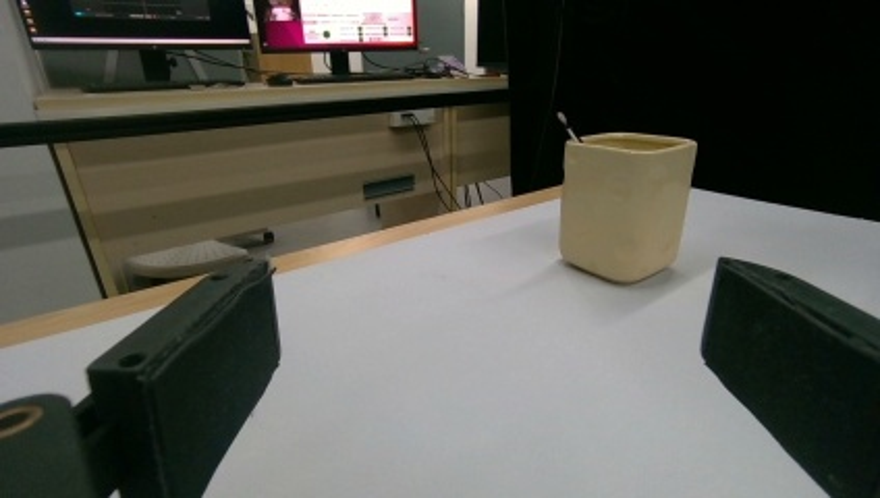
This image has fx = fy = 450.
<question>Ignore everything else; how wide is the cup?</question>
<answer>10.0 cm</answer>
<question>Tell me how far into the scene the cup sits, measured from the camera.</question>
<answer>32.8 cm</answer>
